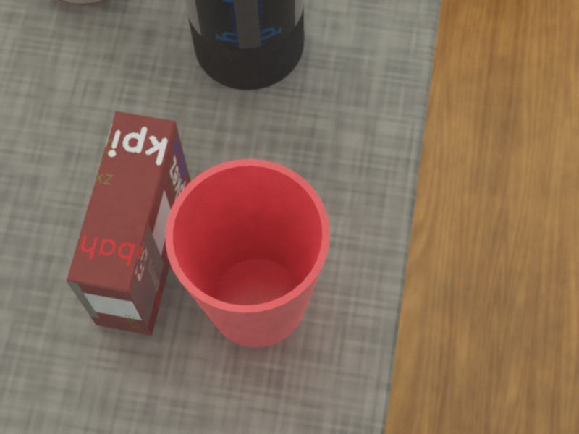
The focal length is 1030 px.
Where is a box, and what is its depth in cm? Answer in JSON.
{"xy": [129, 224], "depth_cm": 44.9}
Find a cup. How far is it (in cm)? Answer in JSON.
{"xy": [249, 247], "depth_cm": 50.0}
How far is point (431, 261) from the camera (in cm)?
143.8
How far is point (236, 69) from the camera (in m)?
0.53
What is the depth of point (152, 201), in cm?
45.3
